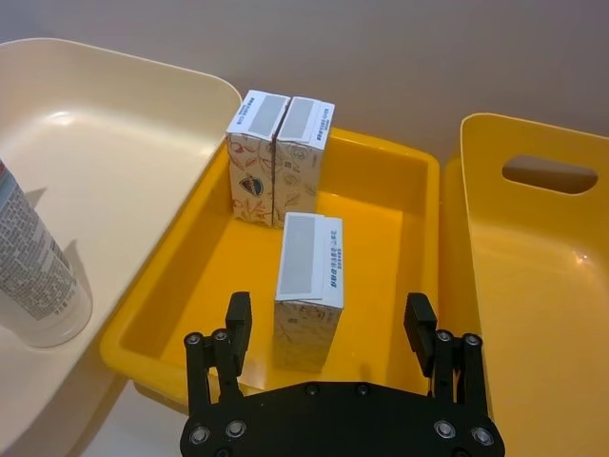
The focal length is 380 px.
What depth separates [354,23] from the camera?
0.956 ft

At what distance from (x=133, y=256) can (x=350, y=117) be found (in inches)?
9.04

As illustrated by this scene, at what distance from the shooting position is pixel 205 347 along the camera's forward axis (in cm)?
14.4

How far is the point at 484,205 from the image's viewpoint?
0.36 metres

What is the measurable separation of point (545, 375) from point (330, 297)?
0.22m

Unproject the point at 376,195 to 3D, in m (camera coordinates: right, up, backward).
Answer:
(0.069, 0.032, -0.367)

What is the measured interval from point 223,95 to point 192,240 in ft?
0.55

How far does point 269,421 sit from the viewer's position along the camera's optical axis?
11.0cm

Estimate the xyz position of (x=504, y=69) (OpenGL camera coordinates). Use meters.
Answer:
(0.154, 0.123, -0.288)

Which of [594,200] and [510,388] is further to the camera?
[594,200]

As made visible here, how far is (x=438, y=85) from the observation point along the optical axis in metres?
0.31

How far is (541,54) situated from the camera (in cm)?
27.4

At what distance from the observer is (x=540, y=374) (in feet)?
0.95

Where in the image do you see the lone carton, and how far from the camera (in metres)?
[306,276], 0.196 metres

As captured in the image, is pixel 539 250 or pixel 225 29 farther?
pixel 539 250

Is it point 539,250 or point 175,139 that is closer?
point 539,250

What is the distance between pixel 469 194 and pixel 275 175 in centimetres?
19.2

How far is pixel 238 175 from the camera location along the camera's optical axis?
11.76 inches
